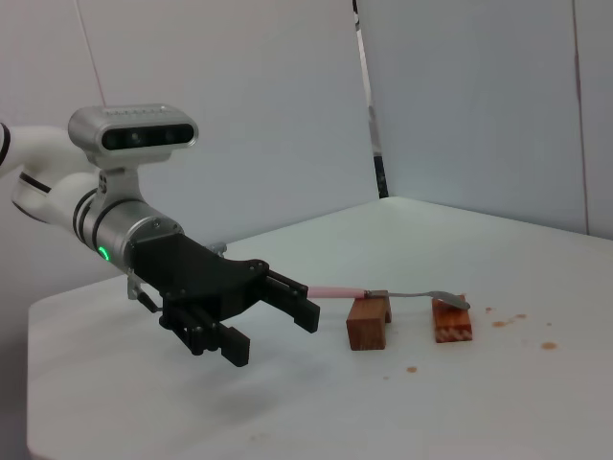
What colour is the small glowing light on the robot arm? Green
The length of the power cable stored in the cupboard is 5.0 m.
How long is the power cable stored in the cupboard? 5.0 m
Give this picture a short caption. Robot arm near a spoon on blocks
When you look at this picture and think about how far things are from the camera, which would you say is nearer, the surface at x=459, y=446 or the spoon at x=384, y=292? surface at x=459, y=446
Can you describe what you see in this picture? A robot arm with a black gripper and a camera mounted on it reaches over a white table, where a pink-handled spoon rests across two reddish-brown blocks.
